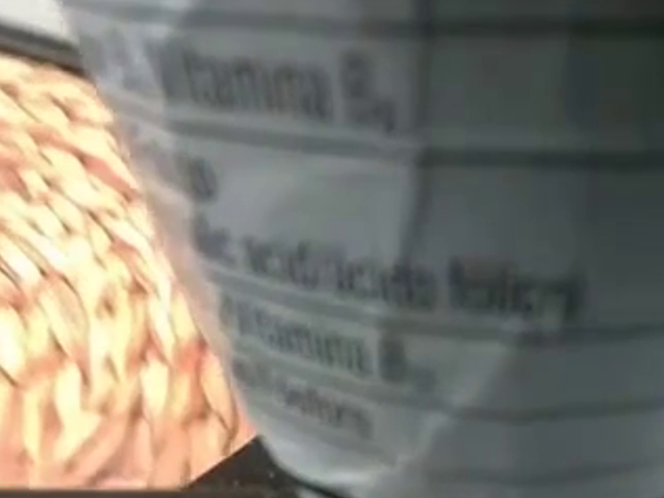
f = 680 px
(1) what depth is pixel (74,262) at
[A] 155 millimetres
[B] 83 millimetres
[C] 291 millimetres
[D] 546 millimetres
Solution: [C]
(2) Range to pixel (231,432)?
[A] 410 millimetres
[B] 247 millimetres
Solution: [B]
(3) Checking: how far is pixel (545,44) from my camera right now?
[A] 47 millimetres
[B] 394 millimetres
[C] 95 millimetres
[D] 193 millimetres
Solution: [A]
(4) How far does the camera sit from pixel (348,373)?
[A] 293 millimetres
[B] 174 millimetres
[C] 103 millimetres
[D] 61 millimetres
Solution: [D]
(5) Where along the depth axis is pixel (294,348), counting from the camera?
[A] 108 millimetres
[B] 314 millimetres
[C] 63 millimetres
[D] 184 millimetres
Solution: [C]
